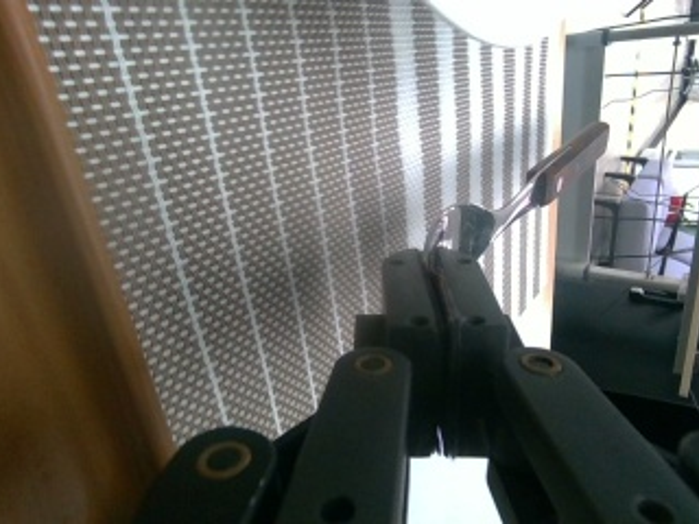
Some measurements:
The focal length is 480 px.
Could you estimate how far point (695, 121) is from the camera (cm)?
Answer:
151 cm
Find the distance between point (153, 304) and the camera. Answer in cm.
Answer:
8 cm
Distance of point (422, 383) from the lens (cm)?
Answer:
8 cm
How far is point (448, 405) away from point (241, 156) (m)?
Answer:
0.06 m
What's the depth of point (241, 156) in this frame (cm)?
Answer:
9 cm
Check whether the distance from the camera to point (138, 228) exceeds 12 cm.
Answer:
no
